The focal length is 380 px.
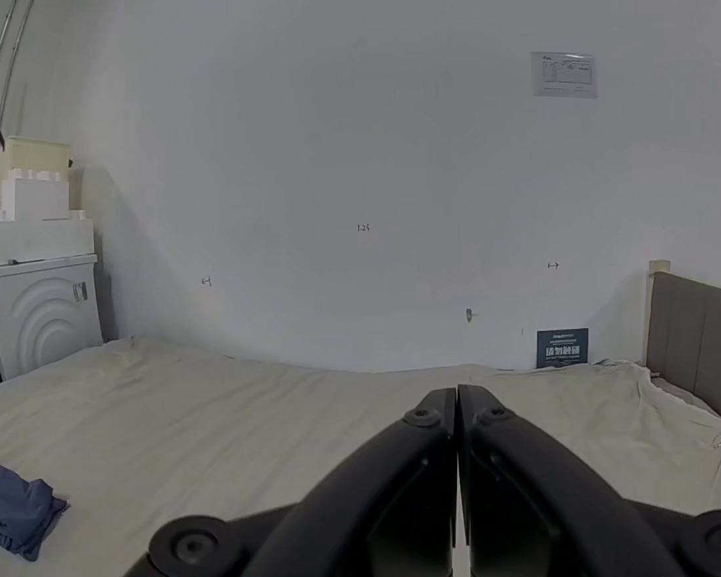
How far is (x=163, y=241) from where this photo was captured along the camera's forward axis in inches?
57.72

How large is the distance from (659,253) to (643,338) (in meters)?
0.303

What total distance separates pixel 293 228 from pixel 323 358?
18.00 inches

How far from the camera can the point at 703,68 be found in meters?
0.768

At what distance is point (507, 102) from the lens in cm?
102.0

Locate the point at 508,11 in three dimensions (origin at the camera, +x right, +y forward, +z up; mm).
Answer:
(452, 953, 930)

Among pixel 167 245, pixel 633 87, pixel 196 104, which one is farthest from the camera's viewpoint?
pixel 167 245

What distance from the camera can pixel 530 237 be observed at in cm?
107.9

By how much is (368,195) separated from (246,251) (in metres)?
0.501

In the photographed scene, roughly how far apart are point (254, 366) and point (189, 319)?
41.0cm

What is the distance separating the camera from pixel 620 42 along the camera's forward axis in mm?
858

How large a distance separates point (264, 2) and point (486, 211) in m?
1.201

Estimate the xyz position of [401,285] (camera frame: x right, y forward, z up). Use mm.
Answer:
(133, 1216, 9)

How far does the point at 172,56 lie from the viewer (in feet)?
4.405

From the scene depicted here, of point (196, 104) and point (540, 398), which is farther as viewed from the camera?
point (196, 104)

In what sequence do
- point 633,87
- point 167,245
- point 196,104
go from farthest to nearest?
point 167,245 > point 196,104 > point 633,87

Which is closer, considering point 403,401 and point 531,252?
point 403,401

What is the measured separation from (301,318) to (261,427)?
514 millimetres

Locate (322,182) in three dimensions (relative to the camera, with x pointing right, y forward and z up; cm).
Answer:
(-13.6, 123.2, 34.5)

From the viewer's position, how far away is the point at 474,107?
1.053 meters

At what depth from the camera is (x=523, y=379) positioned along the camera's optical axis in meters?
1.018

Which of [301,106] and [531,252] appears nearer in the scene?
[531,252]

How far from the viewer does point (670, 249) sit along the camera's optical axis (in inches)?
37.28
